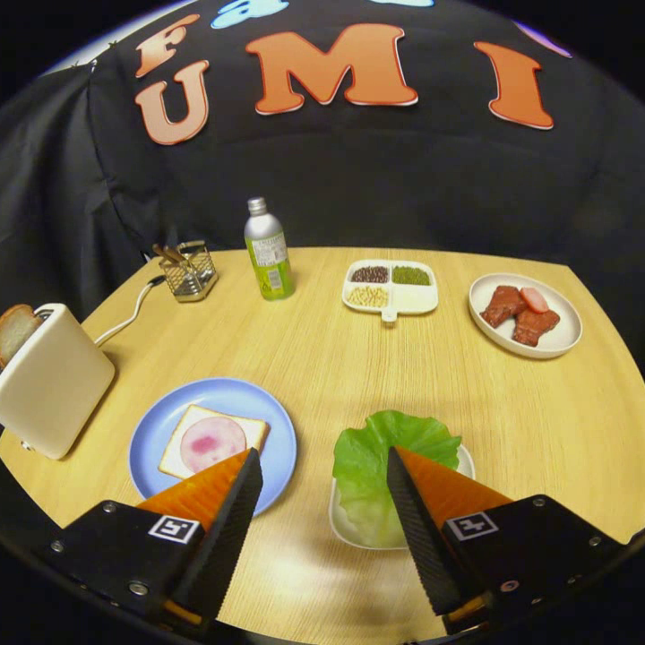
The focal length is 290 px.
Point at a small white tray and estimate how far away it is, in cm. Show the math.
Pixel: (414, 298)
Opposite edges: (342, 289), (437, 293)
Size in the image = sqrt((437 - 342)^2 + (293 - 289)^2) = 95 px
Real size ≈ 16.1 cm
Distance = focal length * real size / size in the image = 290 * 16.1 / 95 = 49.1 cm
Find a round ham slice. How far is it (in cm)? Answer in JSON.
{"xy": [211, 440], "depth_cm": 28.0}
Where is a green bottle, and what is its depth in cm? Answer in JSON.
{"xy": [263, 227], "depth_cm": 42.0}
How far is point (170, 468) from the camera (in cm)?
25.2
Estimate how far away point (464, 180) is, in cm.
50.5
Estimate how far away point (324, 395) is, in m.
0.354
